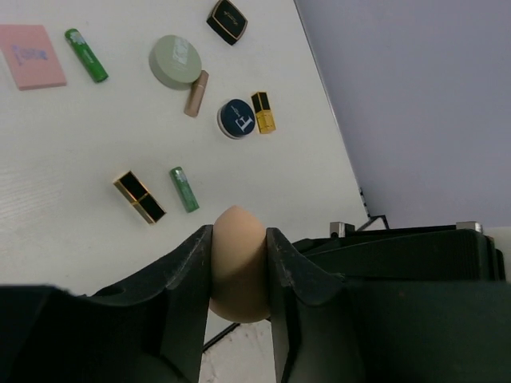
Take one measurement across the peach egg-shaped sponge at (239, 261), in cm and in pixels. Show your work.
Actual span: about 4.8 cm
Edge pixels: (239, 207), (239, 321)
Span in the image = 321 - 207 = 114 px
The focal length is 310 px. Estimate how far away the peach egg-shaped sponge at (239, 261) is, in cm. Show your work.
Distance = focal length * actual span / span in the image = 310 * 4.8 / 114 = 13.1 cm
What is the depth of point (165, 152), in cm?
45.9
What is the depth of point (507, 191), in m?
0.591
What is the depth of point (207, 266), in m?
0.116
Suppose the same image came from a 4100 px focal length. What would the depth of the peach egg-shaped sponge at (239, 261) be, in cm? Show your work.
Distance = focal length * actual span / span in the image = 4100 * 4.8 / 114 = 172.6 cm
